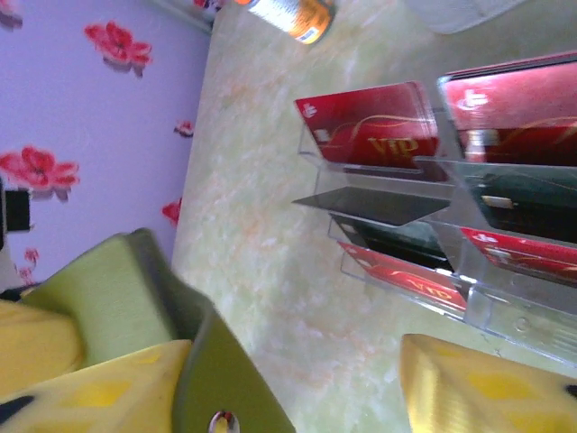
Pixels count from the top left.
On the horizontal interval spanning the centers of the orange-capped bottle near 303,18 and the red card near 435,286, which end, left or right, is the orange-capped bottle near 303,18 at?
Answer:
Left.
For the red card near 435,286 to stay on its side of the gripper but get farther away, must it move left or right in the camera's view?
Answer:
Right.
